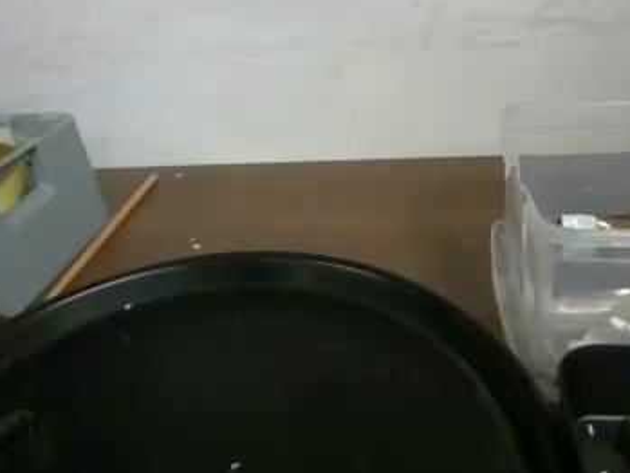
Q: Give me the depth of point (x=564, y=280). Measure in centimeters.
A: That's 27.7 cm.
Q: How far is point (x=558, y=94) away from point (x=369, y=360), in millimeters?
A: Around 364 mm.
